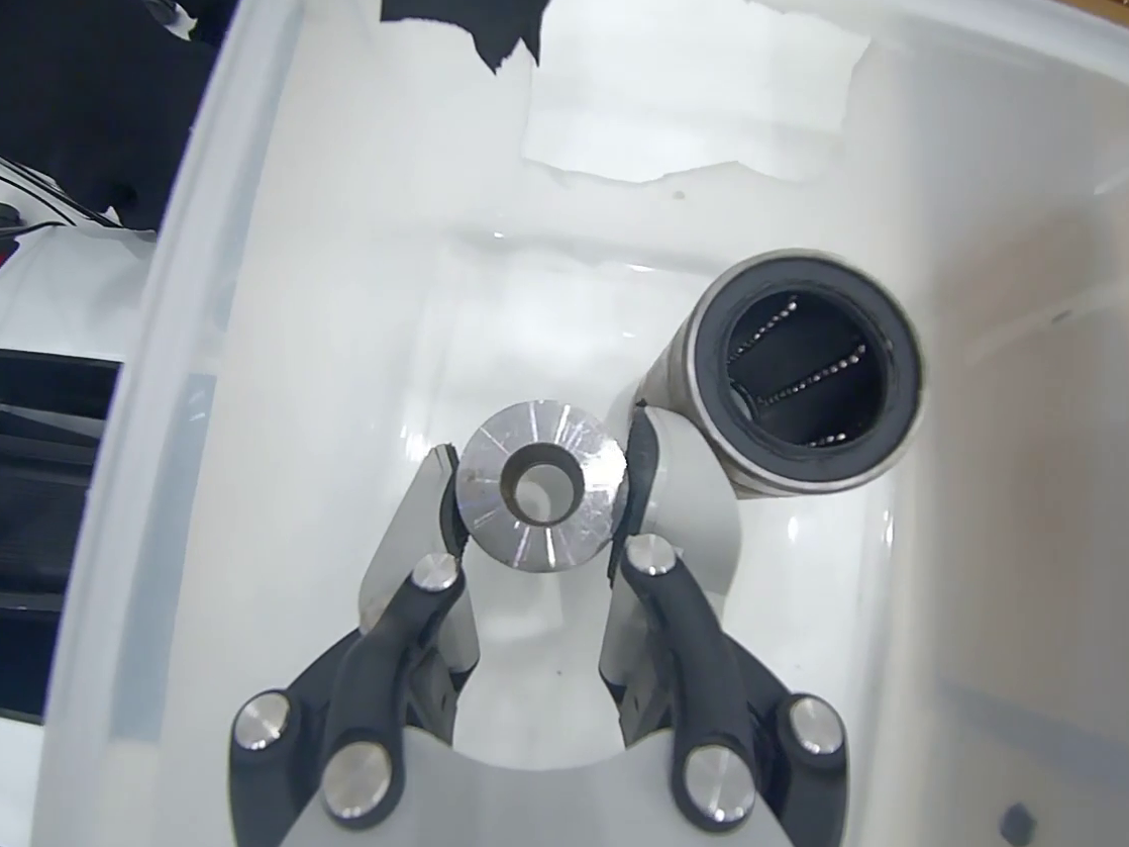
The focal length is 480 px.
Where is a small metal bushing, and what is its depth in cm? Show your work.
Position in the image: (542, 473)
Opposite edges: (540, 400), (540, 571)
Size in pixels = 571 - 400 = 171 px
Physical size: about 3.9 cm
Distance from the camera = focal length * physical size / size in pixels = 480 * 3.9 / 171 = 10.9 cm
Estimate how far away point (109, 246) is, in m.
0.424
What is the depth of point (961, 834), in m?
0.113
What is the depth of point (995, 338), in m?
0.133
